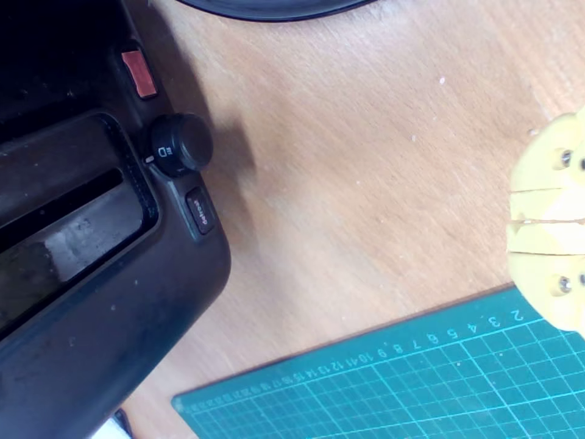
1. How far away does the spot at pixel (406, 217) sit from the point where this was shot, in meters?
0.298
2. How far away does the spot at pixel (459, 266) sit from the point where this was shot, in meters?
0.298
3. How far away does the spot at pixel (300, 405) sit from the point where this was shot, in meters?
0.423
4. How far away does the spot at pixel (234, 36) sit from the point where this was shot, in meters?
0.294
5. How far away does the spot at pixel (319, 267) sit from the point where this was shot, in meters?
0.345
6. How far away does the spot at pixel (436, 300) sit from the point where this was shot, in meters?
0.316
